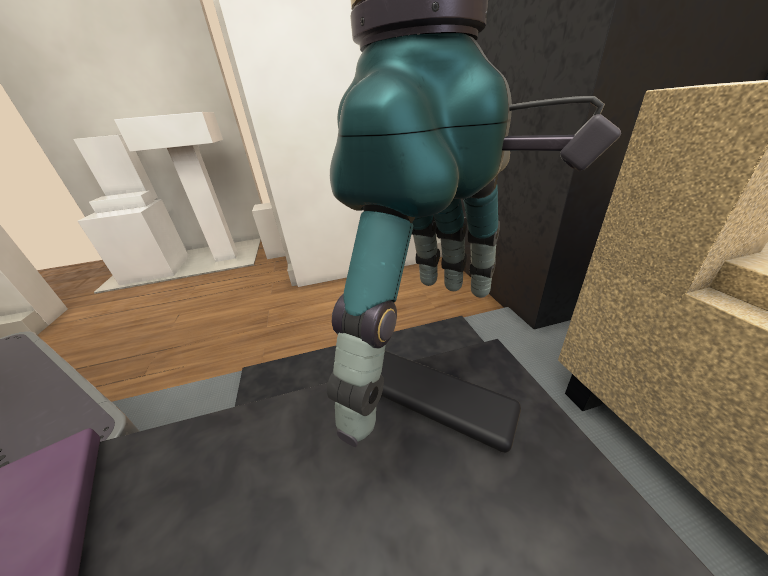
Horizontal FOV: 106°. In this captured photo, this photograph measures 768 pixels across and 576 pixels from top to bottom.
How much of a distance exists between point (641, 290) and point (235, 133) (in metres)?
2.040

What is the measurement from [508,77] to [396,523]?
1.142m

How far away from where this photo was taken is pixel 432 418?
0.307 m

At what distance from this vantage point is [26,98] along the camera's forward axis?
1.449 metres

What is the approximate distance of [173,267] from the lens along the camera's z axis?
1675 millimetres

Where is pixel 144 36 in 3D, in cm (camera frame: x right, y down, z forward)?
(-119.3, -125.2, 144.9)

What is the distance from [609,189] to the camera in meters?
0.810

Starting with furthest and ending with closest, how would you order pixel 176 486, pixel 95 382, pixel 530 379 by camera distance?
pixel 95 382 > pixel 530 379 > pixel 176 486

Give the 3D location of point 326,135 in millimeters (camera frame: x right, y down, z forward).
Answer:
(-230, -610, 1164)

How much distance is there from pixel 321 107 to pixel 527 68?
711mm

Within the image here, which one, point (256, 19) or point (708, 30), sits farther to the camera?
point (256, 19)

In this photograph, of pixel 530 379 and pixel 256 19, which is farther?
pixel 256 19

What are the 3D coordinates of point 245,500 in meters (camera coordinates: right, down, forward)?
(-0.125, 0.192, 0.262)

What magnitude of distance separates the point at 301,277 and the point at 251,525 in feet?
4.119

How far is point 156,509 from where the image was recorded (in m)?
0.262

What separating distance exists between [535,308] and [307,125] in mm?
1086

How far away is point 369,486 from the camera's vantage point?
26.4cm

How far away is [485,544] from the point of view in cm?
22.3

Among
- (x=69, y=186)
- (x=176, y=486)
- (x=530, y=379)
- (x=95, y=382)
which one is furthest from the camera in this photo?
(x=69, y=186)

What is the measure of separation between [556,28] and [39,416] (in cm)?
138.4

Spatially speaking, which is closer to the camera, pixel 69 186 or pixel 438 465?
pixel 438 465

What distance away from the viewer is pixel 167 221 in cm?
171.6

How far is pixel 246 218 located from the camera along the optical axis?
198.7 centimetres
